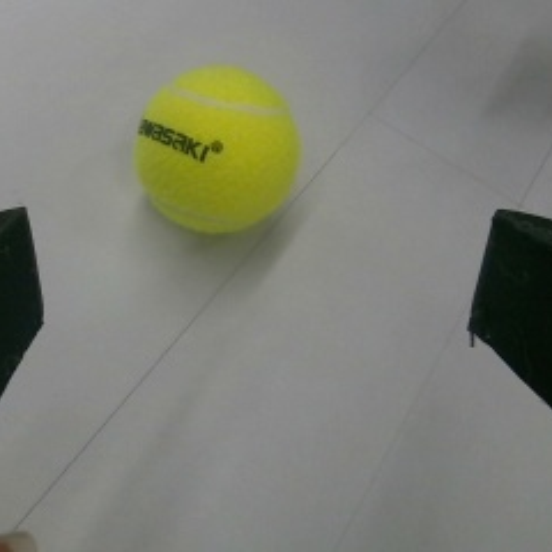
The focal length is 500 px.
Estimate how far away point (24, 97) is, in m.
0.25
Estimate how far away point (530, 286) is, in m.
0.08
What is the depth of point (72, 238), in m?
0.22
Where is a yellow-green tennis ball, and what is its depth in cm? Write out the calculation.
Pixel: (217, 150)
Opposite edges: (217, 67), (217, 231)
Size in the image = 231 - 67 = 164 px
Physical size ≈ 6.1 cm
Depth = focal length × physical size / size in the image = 500 × 6.1 / 164 = 18.6 cm
